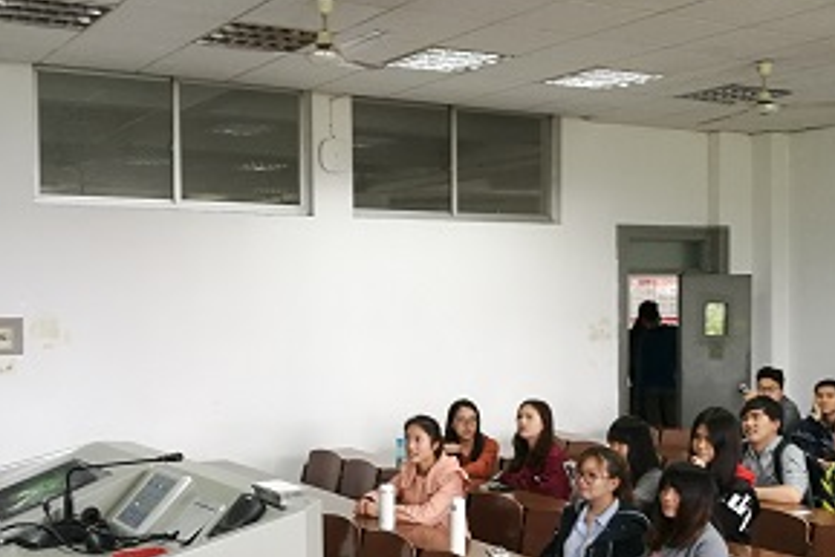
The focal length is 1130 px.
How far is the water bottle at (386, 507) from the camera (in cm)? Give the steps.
Endpoints: (386, 482), (386, 531)
Real span ≈ 22.5 cm
Span in pixels = 531 − 482 = 49 px
Distance from the camera = focal length × real span / span in pixels = 1130 × 22.5 / 49 = 518.9 cm
